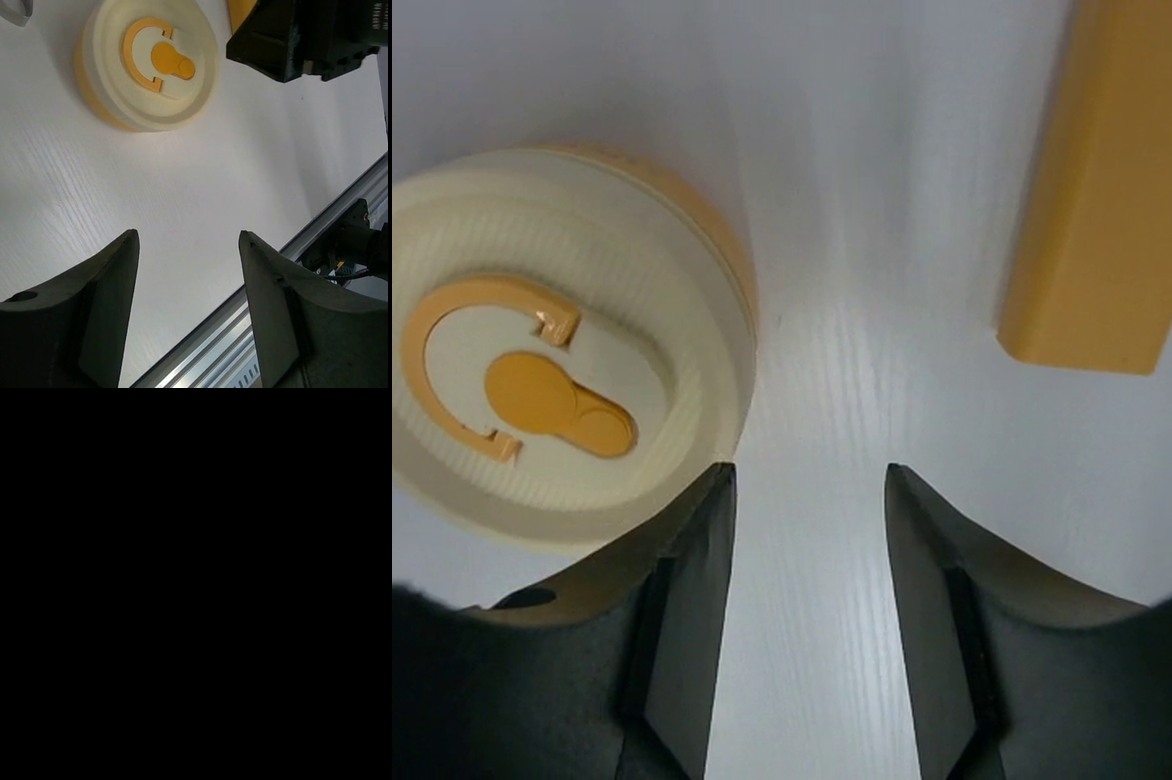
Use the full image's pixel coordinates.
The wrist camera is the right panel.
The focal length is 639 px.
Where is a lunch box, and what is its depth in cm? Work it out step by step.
Position in the image: (533, 382)
Opposite edges: (533, 148), (533, 545)
Apparent span = 545 - 148 = 397 px
Real span: about 11.4 cm
Depth = focal length * real span / apparent span = 639 * 11.4 / 397 = 18.3 cm
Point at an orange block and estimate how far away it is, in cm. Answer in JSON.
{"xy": [1143, 163], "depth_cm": 18.0}
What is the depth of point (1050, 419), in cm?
24.9
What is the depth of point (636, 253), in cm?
15.3
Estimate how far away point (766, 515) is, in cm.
27.0
